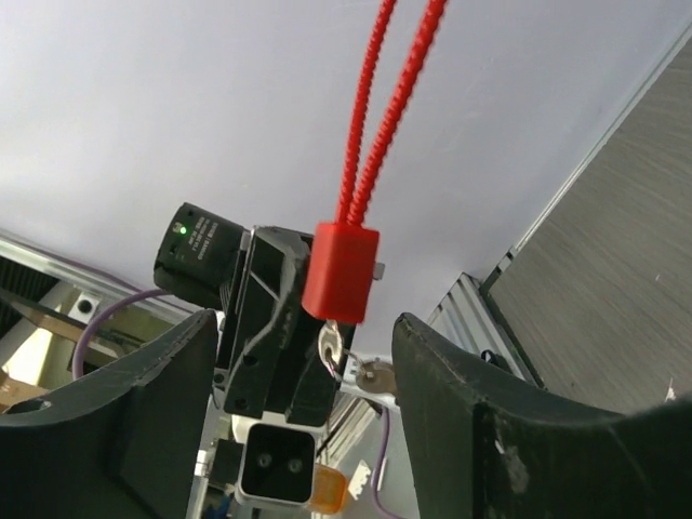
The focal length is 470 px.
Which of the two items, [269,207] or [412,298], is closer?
[269,207]

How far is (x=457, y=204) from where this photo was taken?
766 millimetres

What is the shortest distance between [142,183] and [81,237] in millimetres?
153

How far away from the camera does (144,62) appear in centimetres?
63.7

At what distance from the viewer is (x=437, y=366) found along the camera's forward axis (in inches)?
3.85

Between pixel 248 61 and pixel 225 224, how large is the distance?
1.355ft

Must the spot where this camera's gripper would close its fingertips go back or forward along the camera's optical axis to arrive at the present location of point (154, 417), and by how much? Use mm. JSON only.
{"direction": "back", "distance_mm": 62}

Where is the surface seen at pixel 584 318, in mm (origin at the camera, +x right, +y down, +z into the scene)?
(270, 67, 550)

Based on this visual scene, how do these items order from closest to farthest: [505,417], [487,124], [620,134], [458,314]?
[505,417], [620,134], [487,124], [458,314]

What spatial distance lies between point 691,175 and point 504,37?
0.977 feet

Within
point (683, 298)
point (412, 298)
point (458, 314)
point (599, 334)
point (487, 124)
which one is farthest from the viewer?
point (412, 298)

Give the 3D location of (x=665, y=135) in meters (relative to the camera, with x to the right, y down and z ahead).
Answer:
(0.364, -0.141, 0.560)

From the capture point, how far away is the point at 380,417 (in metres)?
0.871

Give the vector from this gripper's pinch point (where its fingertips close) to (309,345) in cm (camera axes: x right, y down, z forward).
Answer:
(-0.4, 2.3, 8.5)

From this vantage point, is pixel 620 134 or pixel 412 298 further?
pixel 412 298

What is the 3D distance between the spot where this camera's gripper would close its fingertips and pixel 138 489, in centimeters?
7.6

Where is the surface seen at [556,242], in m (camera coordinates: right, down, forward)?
(0.282, -0.022, 0.650)

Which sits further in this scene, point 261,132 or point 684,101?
point 261,132

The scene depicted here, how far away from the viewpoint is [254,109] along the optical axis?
67.6cm

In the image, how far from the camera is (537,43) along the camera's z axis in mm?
661

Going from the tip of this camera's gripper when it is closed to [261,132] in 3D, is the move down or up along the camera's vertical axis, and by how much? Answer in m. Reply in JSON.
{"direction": "up", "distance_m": 0.209}

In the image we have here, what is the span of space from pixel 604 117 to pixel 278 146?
46.3 centimetres

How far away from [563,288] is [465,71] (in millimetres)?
324

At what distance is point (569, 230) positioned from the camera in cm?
63.7

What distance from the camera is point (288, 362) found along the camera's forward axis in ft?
0.788

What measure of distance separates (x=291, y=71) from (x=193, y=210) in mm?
409

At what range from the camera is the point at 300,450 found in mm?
272
